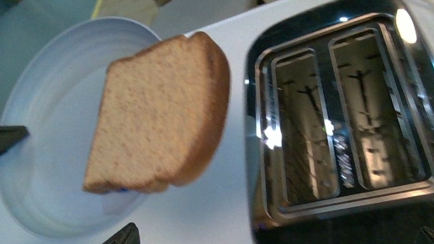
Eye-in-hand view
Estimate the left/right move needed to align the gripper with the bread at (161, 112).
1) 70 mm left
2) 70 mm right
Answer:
1
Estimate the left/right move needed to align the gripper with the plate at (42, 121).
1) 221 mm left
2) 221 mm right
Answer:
1
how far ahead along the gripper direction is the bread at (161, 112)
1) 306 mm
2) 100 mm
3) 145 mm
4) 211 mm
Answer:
3
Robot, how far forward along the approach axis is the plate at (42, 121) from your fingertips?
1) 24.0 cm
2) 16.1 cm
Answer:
1
